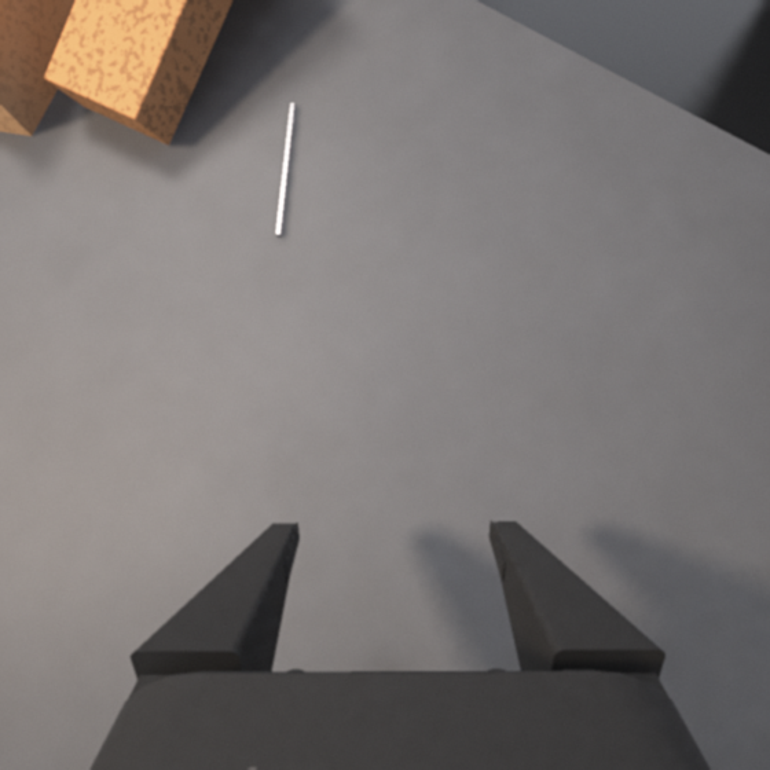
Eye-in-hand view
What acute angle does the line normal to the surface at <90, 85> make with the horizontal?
Approx. 72 degrees.
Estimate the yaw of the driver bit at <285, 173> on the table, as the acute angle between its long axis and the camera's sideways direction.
Approx. 88 degrees.
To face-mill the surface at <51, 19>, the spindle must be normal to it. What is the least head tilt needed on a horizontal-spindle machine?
Approx. 0 degrees.
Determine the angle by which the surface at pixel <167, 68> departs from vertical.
Approx. 1 degree.
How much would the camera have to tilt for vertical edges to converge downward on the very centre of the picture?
Approx. 17 degrees.
